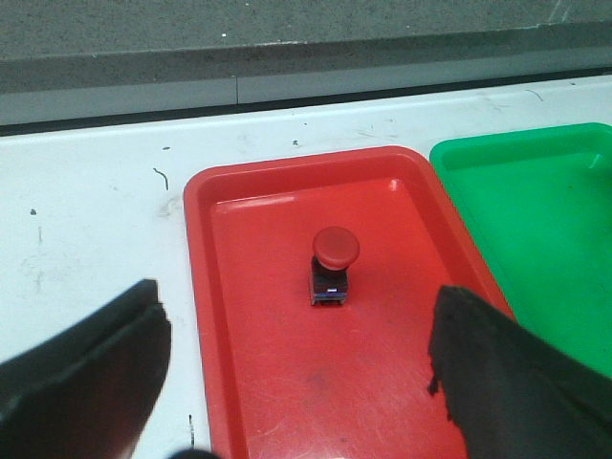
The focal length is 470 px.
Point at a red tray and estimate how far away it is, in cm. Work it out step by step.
Location: (319, 382)
Edge pixels: (199, 328), (500, 293)
Size in pixels = sqrt((500 - 199)**2 + (328 - 293)**2) = 303 px
Actual size ~ 25.9 cm
Distance from the camera = focal length * actual size / size in pixels = 470 * 25.9 / 303 = 40.2 cm
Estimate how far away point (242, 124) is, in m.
0.57
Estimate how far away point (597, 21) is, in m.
0.60
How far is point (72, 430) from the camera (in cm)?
7.2
